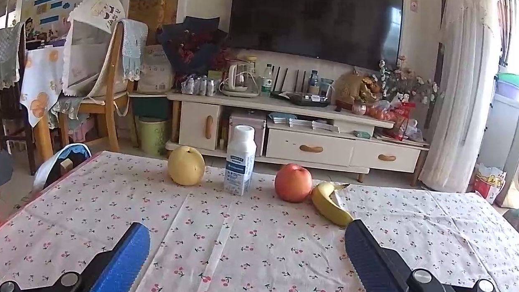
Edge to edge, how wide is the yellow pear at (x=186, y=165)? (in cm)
Approximately 8.0 centimetres.

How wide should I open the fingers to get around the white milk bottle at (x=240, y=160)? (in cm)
Approximately 5.4 centimetres.

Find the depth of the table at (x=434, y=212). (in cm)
Approximately 49.4 centimetres.

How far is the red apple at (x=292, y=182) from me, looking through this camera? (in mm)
Approximately 495 millimetres.

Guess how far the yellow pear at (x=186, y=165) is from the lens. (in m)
Approximately 0.503 metres.

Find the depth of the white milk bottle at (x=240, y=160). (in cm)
Approximately 48.9 centimetres.

